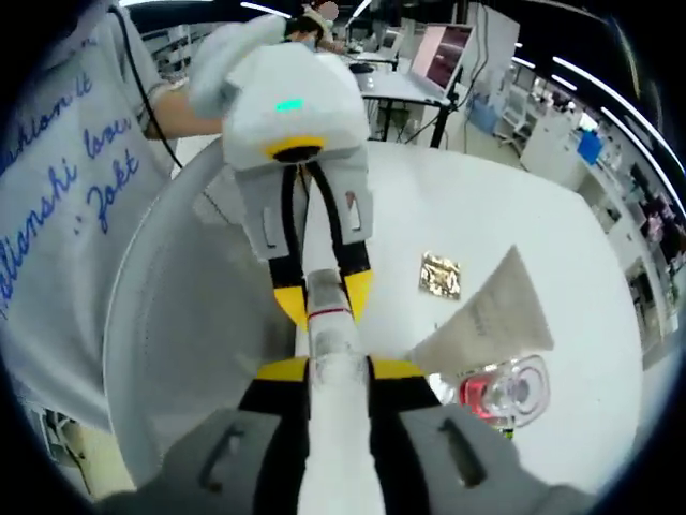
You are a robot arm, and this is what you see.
additional distance the white table near (471,193) beyond the basket near (204,323): 24.0 cm
more distant of the surface at (349,355) / the surface at (214,287): the surface at (214,287)
the surface at (346,282) range from camera: 15.7 cm
the surface at (346,282) distance from the surface at (409,349): 14.6 cm
the surface at (409,349) distance from viewpoint: 24.1 cm
